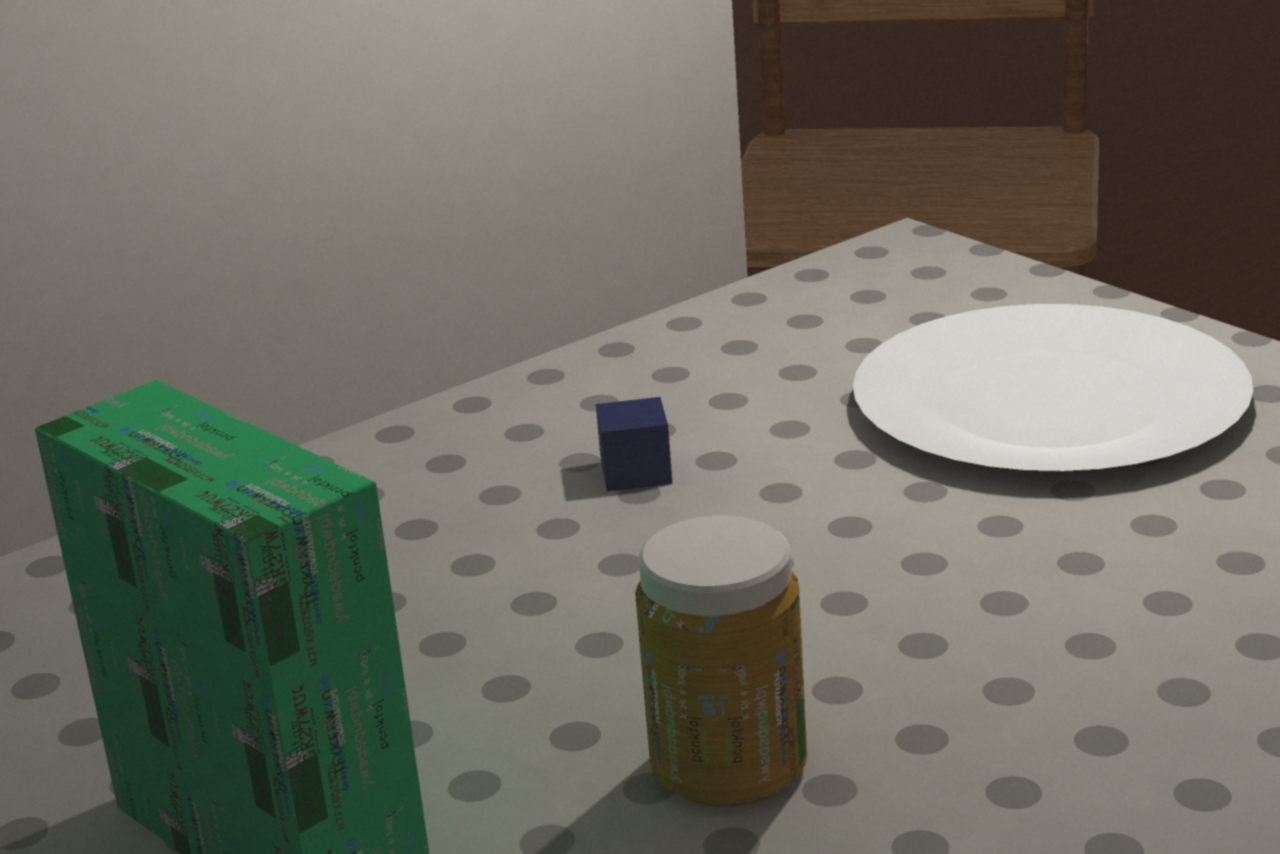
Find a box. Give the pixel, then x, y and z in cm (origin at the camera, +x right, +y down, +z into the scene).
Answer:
(234, 630), at (-15.8, 7.9, 84.2)

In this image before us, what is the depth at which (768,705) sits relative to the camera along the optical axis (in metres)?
0.941

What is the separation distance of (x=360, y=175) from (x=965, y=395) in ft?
1.593

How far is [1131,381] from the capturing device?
4.321 ft

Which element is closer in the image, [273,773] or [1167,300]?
[273,773]

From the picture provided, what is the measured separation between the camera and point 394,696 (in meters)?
0.882

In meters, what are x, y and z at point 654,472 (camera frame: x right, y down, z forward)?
(0.008, 0.026, 1.245)

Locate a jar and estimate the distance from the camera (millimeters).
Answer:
[721, 660], 925 millimeters

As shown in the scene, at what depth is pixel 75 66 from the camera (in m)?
1.387

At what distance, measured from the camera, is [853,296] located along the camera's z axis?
4.853 ft

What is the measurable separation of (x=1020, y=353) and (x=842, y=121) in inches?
116.50

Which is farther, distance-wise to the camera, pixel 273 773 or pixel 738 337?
pixel 738 337

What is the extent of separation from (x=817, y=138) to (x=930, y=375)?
1.459 metres

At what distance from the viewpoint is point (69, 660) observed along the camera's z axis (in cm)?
112.2

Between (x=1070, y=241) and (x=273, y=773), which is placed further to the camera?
(x=1070, y=241)

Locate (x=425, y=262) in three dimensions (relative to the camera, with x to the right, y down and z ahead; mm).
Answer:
(-159, -122, 1603)

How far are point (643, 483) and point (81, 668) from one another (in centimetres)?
33.2

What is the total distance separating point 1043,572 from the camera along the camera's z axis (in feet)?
3.702

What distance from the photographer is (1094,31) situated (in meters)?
4.693
